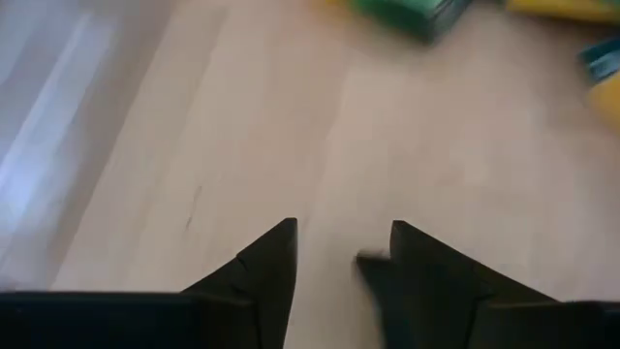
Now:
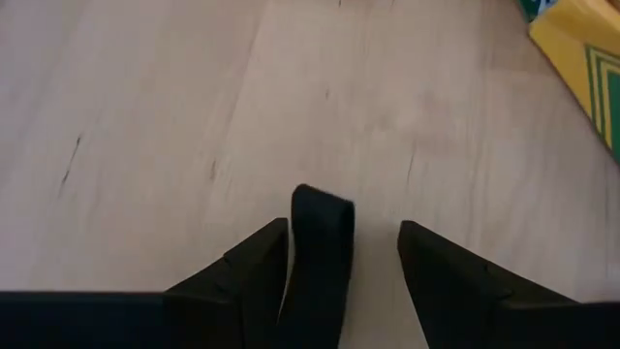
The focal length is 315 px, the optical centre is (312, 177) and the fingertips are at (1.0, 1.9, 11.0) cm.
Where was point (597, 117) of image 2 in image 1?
out of view
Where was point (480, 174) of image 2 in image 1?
[546, 224]
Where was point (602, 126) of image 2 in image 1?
out of view
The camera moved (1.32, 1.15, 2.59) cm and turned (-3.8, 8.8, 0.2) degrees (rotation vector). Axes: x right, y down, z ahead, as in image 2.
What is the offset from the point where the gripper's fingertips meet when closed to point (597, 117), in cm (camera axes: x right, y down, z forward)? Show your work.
Match in image 1: out of view, so can't triangulate
Depth by eye ≈ 10.7 cm
Right of the camera = (x - centre x) × depth / focal length = (597 - 312) × 10.7 / 315 = 9.7 cm
Down from the camera = (y - centre y) × depth / focal length = (117 - 177) × 10.7 / 315 = -2.0 cm
Offset = (right, down, depth) - fingertips = (9.7, -2.0, 10.7) - (1.0, 1.9, 11.0) = (8.7, -3.9, -0.3) cm
Between the fingers? no
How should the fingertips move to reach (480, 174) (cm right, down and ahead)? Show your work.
Match in image 1: (546, 224)
Lens distortion: small
With the camera's turn undone = (546, 224) rotated by (3.8, -8.8, -0.2) degrees = (477, 199)
Disparity in y = 199 - 174 = 25 px
Pixels from centre = 199 - 177 = 22 px
Depth = (focal length × move down - pixels from centre × move ahead) / disparity = (315 × 1.15 - 22 × 2.59) / 25 = (362.25 - 56.98) / 25 = 305.27 / 25 = 12.2 cm
Right of the camera = (x - centre x) × depth / focal length = (480 - 312) × 12.2 / 315 = 6.5 cm
Down from the camera = (y - centre y) × depth / focal length = (174 - 177) × 12.2 / 315 = -0.1 cm
Offset = (right, down, depth) - fingertips = (6.5, -0.1, 12.2) - (1.0, 1.9, 11.0) = (5.5, -2.0, 1.2) cm
Between the fingers? no
